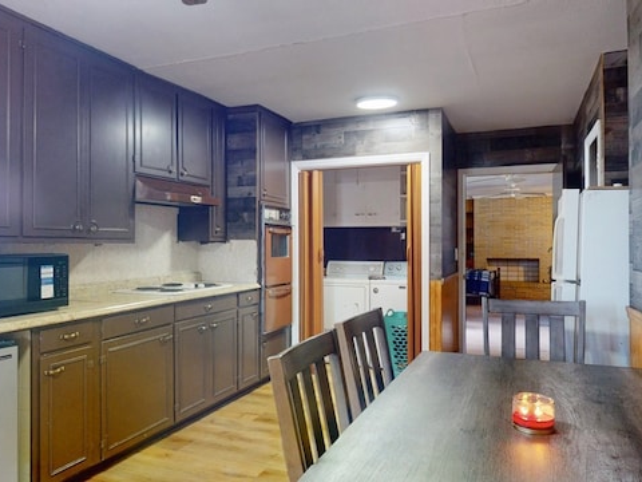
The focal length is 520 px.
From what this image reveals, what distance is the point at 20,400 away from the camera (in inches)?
86.2

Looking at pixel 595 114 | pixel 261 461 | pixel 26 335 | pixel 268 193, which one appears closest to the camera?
pixel 26 335

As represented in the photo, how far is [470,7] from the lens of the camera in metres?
2.42

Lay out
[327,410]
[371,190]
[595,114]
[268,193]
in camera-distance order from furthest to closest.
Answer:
[371,190] → [268,193] → [595,114] → [327,410]

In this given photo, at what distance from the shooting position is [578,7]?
8.08 ft

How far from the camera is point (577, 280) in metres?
3.13

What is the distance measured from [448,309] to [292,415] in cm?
368

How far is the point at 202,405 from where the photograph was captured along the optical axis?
3.43 metres

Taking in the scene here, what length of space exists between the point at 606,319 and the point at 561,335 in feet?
2.76

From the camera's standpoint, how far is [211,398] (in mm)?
3540

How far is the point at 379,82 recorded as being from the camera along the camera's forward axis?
351cm

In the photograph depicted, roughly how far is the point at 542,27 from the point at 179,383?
111 inches

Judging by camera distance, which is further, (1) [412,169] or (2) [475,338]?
(2) [475,338]

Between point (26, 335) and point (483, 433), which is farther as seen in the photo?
point (26, 335)

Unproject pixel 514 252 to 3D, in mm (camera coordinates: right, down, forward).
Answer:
(3836, 226, 10571)

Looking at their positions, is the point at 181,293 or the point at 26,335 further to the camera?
the point at 181,293

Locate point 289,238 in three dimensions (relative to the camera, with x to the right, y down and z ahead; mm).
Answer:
(-283, -18, 4653)

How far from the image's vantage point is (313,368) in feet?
4.62

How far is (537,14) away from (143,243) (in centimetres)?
284

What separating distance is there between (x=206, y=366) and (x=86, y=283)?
944mm

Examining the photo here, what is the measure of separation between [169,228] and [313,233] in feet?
4.58

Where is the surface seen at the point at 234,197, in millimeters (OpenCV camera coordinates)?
(-697, -350, 4191)

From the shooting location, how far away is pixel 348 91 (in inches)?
146
